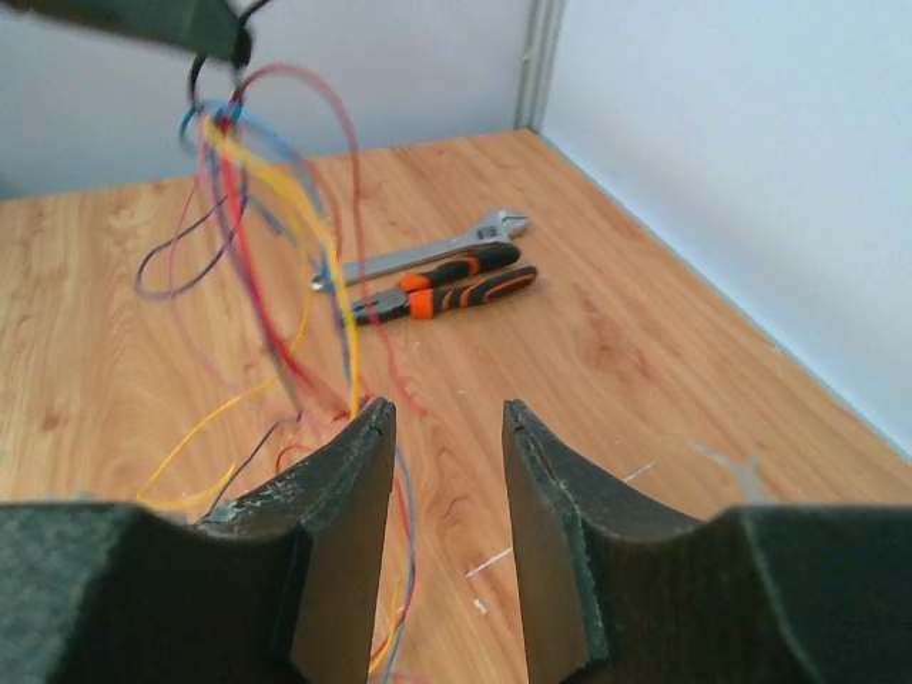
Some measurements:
**Question:** Report the distance the pliers near <419, 295> lies ahead of the fingertips along the gripper's heading. Report lengths in cm.
**Answer:** 26.8

**Question:** Looking at the gripper, is the pliers near <419, 295> off to its left or its right?
**Answer:** left

